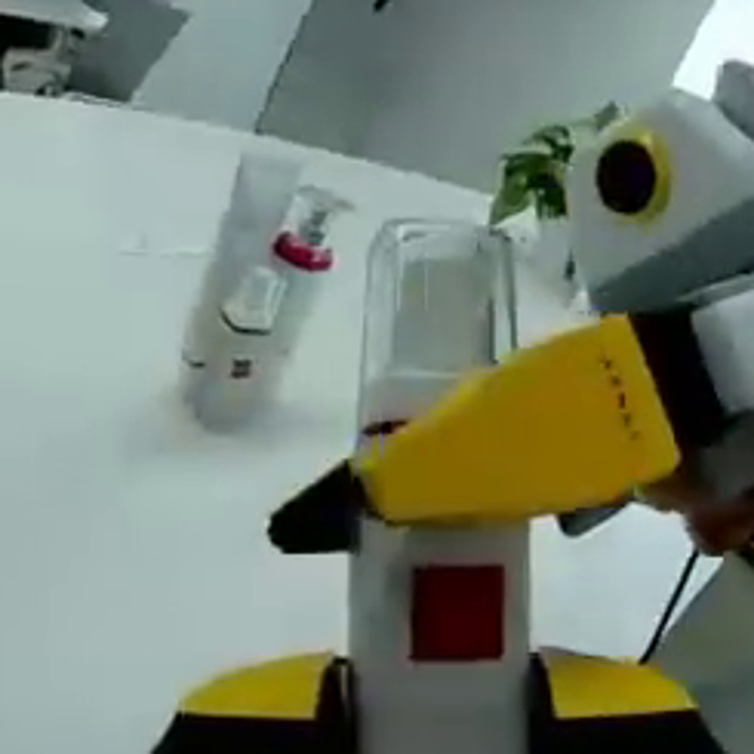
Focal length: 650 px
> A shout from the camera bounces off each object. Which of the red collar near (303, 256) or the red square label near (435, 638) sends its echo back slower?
the red collar
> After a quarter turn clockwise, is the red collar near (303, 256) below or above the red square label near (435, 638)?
above
